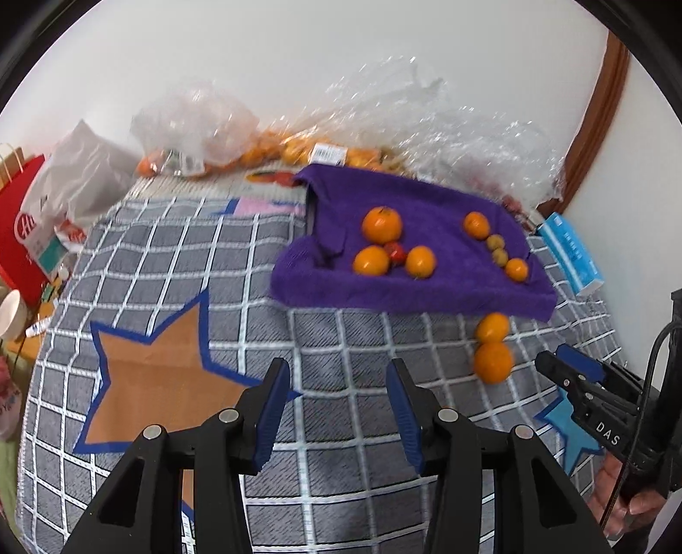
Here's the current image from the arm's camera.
### Quick one: the spot at pixel <154, 163> nearer the lens than the spot at pixel <430, 433>? (yes/no)
No.

### Which is closest to the camera between the spot at pixel <217, 446> and the spot at pixel <235, 149>?
spot at pixel <217, 446>

### For this image, is the spot at pixel <481, 273> less than 60 centimeters away from the camera? (yes/no)
Yes.

### Estimate the true distance between the spot at pixel <481, 273> and the spot at pixel <118, 272>. (Unit: centimetres) Number only.
42.4

